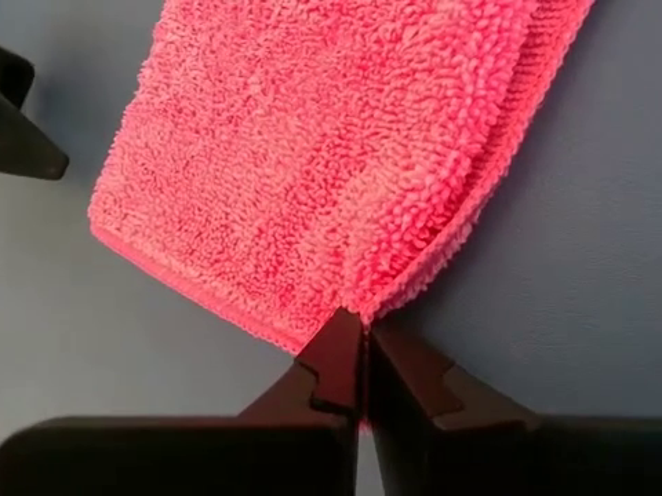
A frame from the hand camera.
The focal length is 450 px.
Operator: For a straight-on approach to the towel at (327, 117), what lateral and vertical repositioning does the gripper need first?
Robot: 0.3 in left; 1.8 in up
Operator: What is the distance between the camera and the towel?
Robot: approx. 5.0 in
